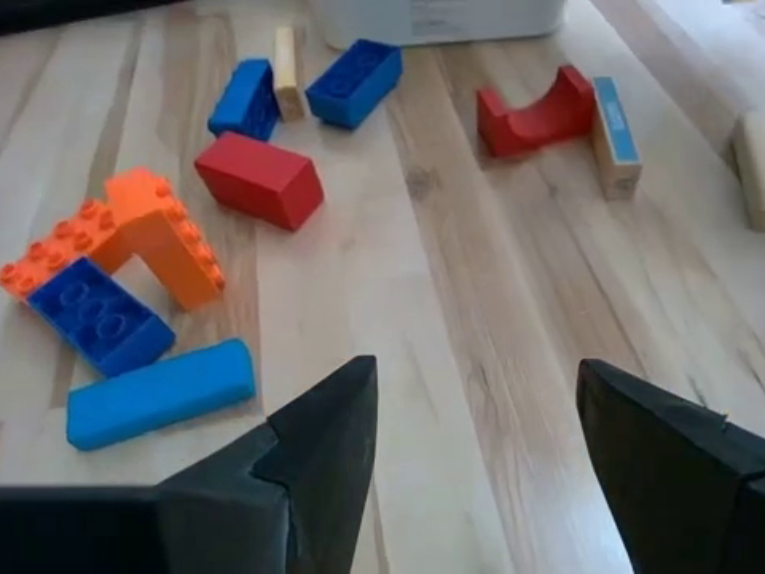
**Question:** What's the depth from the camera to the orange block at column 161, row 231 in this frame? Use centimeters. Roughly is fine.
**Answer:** 22 cm

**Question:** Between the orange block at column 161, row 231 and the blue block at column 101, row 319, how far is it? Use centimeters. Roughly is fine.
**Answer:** 5 cm

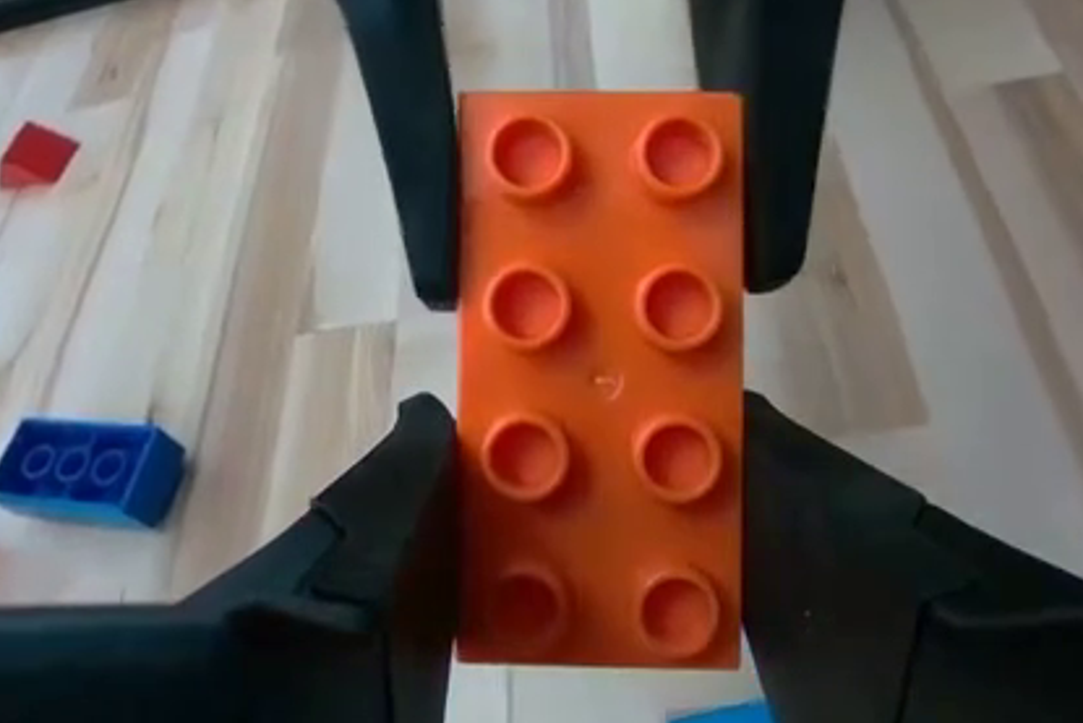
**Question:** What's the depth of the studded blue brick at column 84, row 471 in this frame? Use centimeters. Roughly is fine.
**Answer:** 30 cm

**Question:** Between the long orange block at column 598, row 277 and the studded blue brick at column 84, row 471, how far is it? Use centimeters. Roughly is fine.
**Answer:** 27 cm

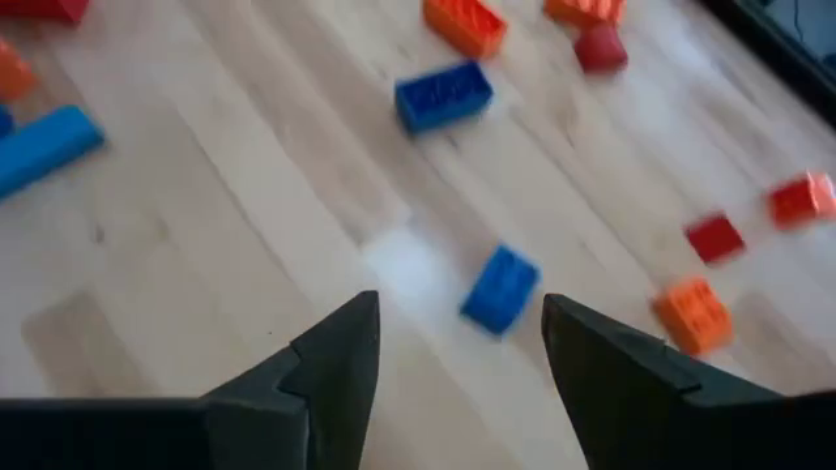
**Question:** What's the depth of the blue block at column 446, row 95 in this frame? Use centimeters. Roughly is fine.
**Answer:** 30 cm

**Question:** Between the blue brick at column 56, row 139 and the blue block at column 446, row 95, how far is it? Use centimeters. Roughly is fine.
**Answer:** 24 cm

